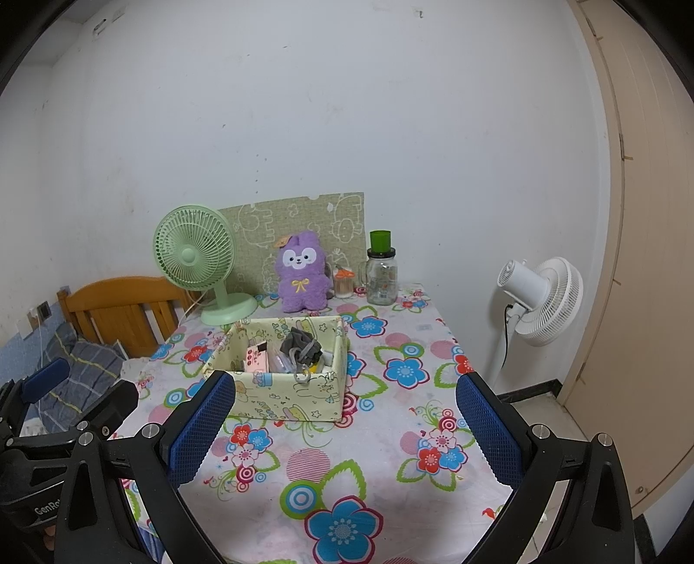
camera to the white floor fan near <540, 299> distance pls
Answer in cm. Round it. around 63 cm
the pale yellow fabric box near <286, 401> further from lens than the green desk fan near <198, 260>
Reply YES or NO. NO
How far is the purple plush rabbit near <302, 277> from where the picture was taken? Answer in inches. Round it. around 26 in
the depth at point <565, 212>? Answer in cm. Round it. around 70 cm
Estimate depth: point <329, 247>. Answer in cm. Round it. around 77 cm
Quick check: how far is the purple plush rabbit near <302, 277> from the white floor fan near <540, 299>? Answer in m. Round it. around 0.68 m
